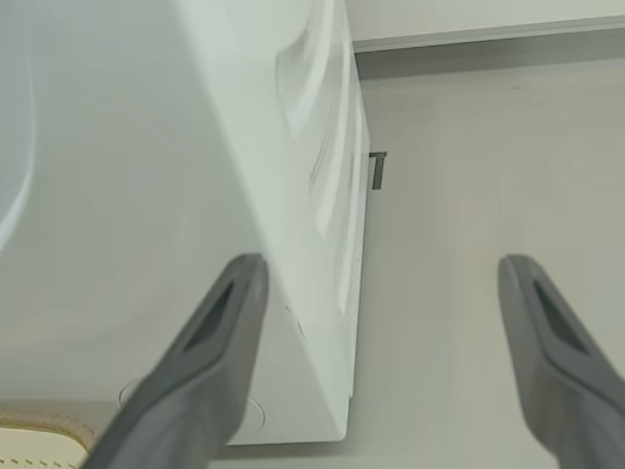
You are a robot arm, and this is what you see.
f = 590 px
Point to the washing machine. (166, 85)
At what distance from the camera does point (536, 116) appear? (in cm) Around 83.0 centimetres
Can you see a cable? No
